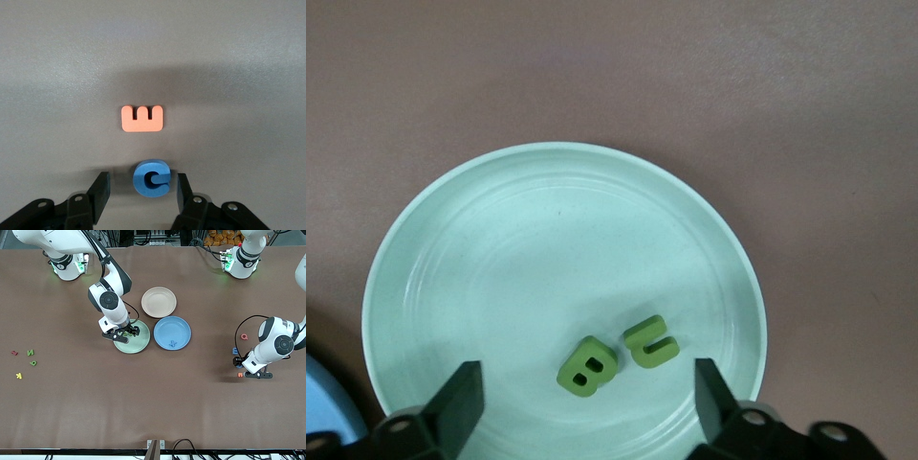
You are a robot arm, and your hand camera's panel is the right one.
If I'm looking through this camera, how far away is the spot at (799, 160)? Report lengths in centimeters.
The spot at (799, 160) sits about 19.0 cm away.
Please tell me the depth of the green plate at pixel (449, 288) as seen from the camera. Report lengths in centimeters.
Somewhere near 19.9 cm.
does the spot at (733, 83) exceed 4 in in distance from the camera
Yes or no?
yes
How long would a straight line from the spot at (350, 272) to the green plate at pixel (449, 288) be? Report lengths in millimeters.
Roughly 62 mm in a straight line.
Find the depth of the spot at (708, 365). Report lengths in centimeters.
Maybe 14.0 cm.
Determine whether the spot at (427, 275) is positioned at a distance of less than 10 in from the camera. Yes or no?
yes
